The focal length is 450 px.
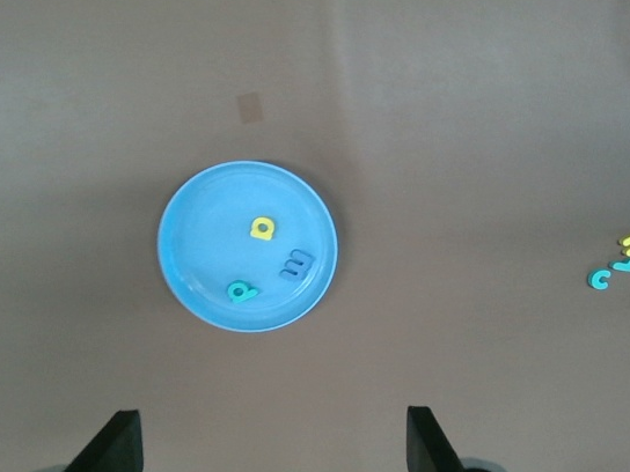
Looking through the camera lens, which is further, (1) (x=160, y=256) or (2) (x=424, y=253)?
(2) (x=424, y=253)

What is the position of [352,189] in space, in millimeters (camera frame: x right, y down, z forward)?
(42, -53, 509)

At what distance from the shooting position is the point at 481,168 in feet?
1.672

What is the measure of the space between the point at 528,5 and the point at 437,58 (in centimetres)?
10.5

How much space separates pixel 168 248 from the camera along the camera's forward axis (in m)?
0.496

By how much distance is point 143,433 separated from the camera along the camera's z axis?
578 mm

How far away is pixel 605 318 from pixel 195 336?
0.512 meters

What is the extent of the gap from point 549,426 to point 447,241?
30.8 cm

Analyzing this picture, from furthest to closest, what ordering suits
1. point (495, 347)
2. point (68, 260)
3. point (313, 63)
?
point (495, 347) > point (68, 260) > point (313, 63)

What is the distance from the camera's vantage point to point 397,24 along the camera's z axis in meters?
0.468

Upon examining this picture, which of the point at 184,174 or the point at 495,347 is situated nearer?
the point at 184,174

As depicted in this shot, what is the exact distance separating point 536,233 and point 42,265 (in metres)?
0.582

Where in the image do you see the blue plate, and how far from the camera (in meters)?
(203, 213), 0.501 meters

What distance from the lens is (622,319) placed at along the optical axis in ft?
1.858

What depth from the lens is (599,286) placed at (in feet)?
1.789

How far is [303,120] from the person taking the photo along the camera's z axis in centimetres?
48.8

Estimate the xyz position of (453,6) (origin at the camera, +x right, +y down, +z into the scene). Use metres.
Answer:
(0.142, -0.236, 0.466)

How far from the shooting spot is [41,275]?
0.518 metres
